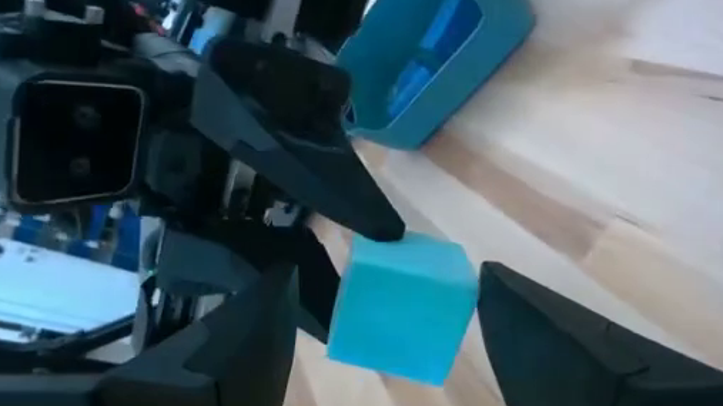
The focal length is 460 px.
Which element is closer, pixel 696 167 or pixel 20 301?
pixel 696 167

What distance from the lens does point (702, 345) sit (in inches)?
8.81

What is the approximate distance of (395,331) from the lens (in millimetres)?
118

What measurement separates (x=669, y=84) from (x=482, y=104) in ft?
0.52

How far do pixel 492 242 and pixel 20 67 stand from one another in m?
0.31

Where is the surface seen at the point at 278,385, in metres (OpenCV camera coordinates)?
(-0.016, 0.035, 0.088)

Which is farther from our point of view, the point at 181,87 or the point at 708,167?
the point at 708,167

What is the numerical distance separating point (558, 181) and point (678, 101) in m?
0.08

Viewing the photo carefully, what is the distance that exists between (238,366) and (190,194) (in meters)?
0.13

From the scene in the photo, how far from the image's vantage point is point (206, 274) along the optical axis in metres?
0.17

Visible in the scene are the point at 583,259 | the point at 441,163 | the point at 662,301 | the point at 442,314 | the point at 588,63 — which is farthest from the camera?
the point at 441,163

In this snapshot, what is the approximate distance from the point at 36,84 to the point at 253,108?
6.5cm

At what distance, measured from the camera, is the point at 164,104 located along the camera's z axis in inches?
6.83

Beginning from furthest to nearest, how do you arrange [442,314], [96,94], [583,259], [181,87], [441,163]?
[441,163], [583,259], [181,87], [96,94], [442,314]

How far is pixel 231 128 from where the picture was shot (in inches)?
5.64

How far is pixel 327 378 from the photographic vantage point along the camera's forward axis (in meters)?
0.47

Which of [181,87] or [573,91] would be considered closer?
[181,87]

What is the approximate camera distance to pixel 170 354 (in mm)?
64

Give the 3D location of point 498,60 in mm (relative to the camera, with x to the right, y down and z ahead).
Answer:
(119, -125, 410)

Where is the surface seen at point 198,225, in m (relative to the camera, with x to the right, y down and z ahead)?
(-0.062, 0.009, 0.175)

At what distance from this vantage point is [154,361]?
0.06 meters

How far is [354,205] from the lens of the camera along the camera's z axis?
0.416ft

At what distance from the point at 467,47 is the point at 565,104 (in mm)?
96
